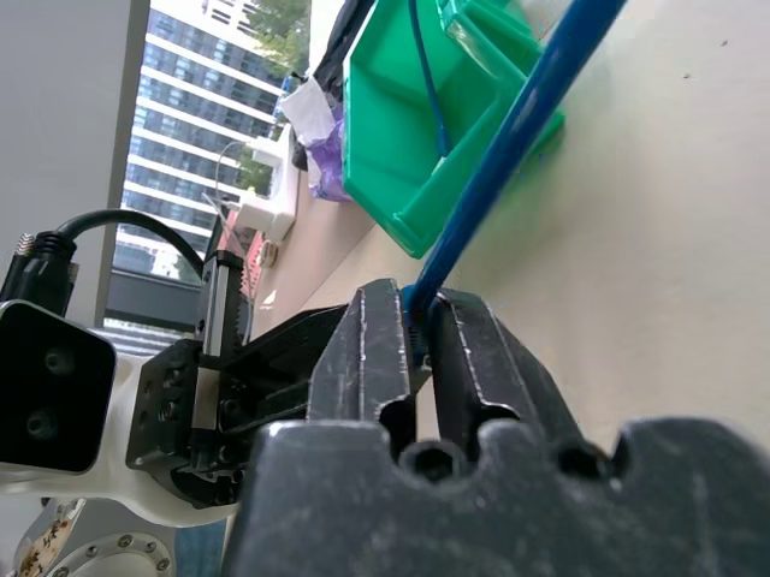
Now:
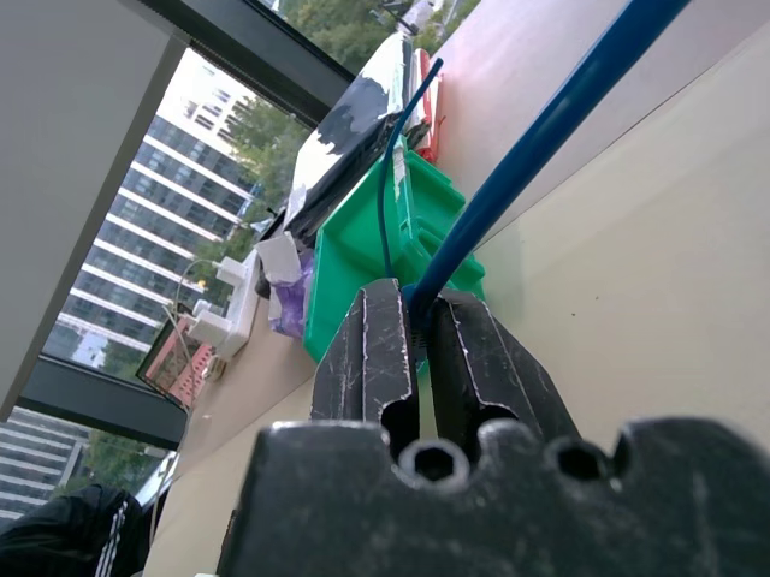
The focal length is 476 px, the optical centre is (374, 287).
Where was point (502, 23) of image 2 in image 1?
out of view
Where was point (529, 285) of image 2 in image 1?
[607, 56]
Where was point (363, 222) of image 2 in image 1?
[395, 41]
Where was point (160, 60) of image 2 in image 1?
out of view
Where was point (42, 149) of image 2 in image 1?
[53, 50]
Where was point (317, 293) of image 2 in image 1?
[350, 129]
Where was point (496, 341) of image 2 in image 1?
on the gripper
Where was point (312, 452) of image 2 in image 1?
on the gripper
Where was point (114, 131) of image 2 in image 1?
[119, 15]
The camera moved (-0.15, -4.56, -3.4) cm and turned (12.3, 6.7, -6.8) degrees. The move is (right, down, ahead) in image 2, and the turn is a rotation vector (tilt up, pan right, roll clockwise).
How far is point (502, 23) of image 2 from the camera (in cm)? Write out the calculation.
Same point in image 1: out of view, so can't triangulate
Depth by eye ≈ 46.2 cm
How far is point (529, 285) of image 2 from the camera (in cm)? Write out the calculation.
Same point in image 1: (607, 56)
Lens distortion: small
Corrected for the turn = (607, 56) rotated by (-12.3, -6.7, 6.8) degrees = (545, 202)
Parallax in y = 202 - 285 = -83 px
Pixels from centre = 202 - 287 = -85 px
Depth = (focal length * move down - pixels from centre * move ahead) / parallax = (476 * (-4.56) - (-85) * (-3.4)) / (-83) = (-2170.56 - 289) / (-83) = -2459.56 / (-83) = 29.6 cm
